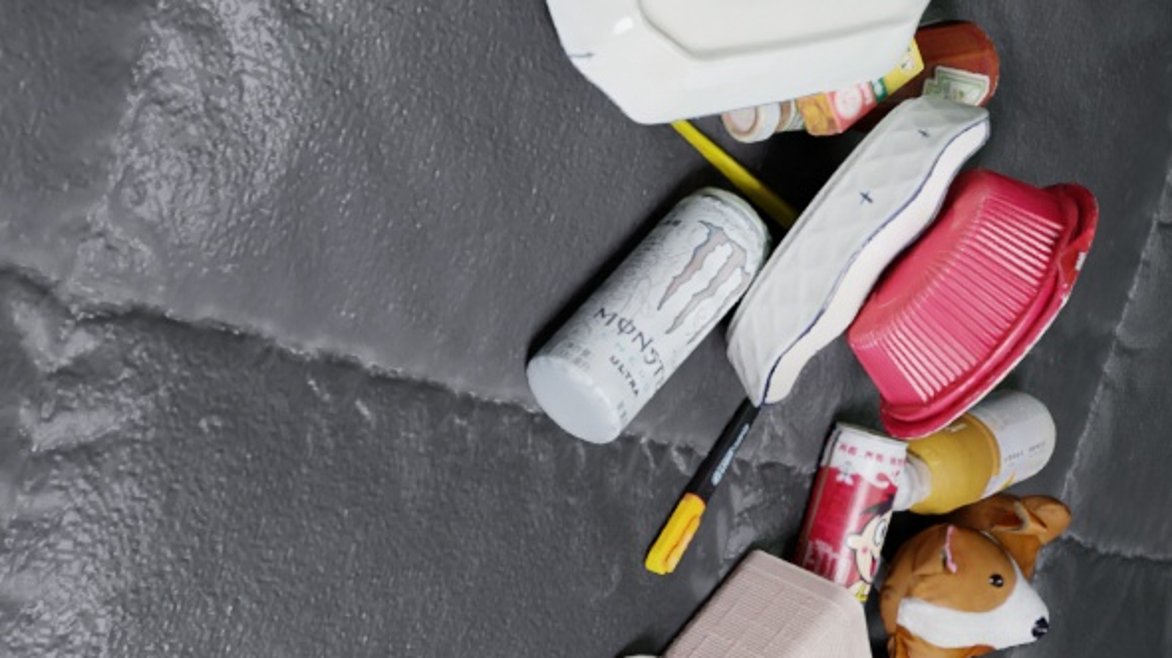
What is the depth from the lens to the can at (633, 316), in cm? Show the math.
Edge pixels: (751, 207), (553, 423)
Real span across the view: about 15.2 cm
Apparent span = sqrt((751 - 553)^2 + (423 - 207)^2) = 293 px
Focal length: about 1820 px
Distance = focal length * real span / apparent span = 1820 * 15.2 / 293 = 94.4 cm
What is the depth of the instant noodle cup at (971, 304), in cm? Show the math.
Edge pixels: (1078, 183), (884, 429)
Real span across the view: about 19.2 cm
Apparent span = sqrt((1078 - 884)^2 + (429 - 183)^2) = 313 px
Distance = focal length * real span / apparent span = 1820 * 19.2 / 313 = 111.6 cm
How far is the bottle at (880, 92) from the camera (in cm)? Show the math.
Edge pixels: (720, 117), (998, 56)
Real span across the view: about 16.3 cm
Apparent span = sqrt((998 - 720)^2 + (117 - 56)^2) = 285 px
Distance = focal length * real span / apparent span = 1820 * 16.3 / 285 = 104.1 cm
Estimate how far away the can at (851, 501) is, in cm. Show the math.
Edge pixels: (873, 431), (833, 582)
Real span across the view: about 10.2 cm
Apparent span = sqrt((873 - 833)^2 + (582 - 431)^2) = 156 px
Distance = focal length * real span / apparent span = 1820 * 10.2 / 156 = 119.0 cm
